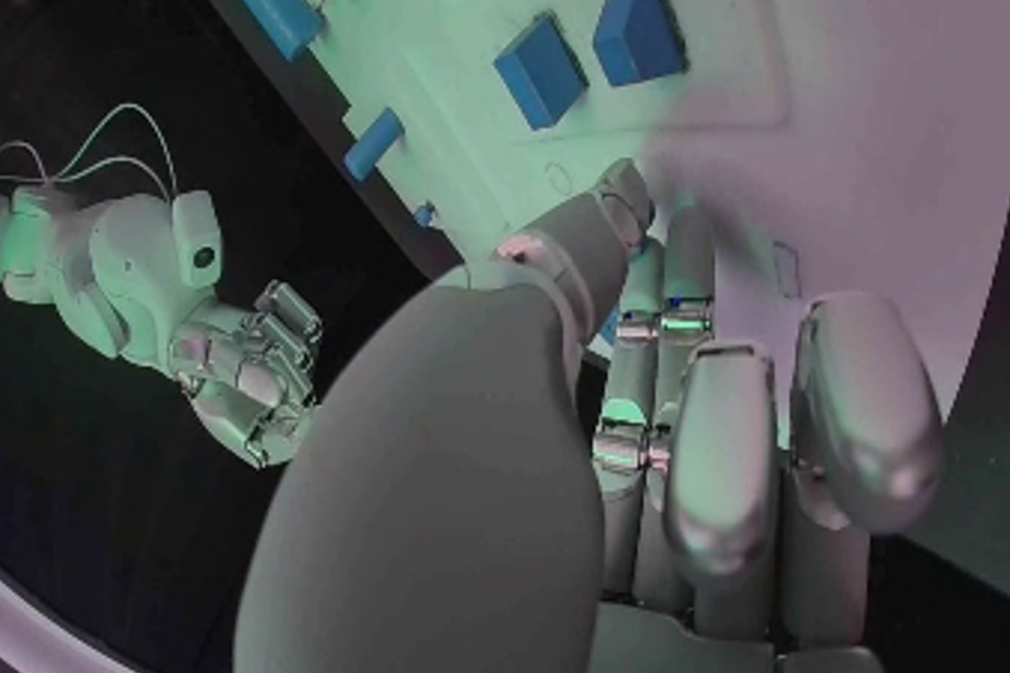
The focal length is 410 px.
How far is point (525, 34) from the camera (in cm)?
10.0
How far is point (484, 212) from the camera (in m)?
0.241
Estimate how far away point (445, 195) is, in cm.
25.4
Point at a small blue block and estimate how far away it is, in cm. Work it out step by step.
Pixel: (537, 67)
Opposite edges: (520, 37), (565, 114)
Apparent size = sqrt((565 - 520)^2 + (114 - 37)^2) = 89 px
Actual size: about 2.2 cm
Depth = focal length * actual size / apparent size = 410 * 2.2 / 89 = 10.1 cm
